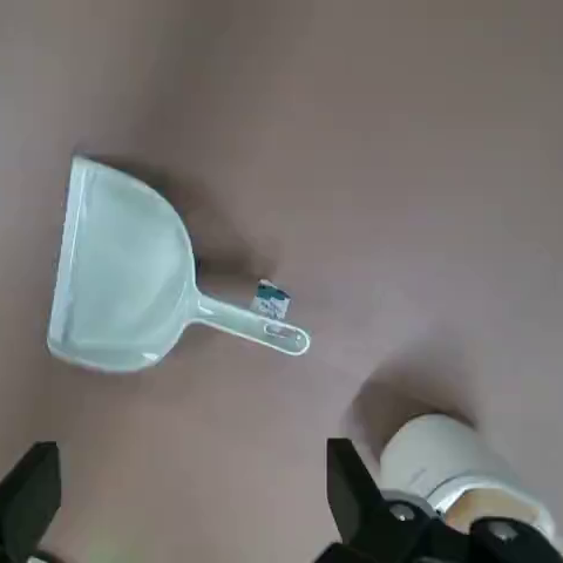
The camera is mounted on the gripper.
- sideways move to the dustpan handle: Right 0.5 in.
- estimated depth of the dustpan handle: 21.0 in.
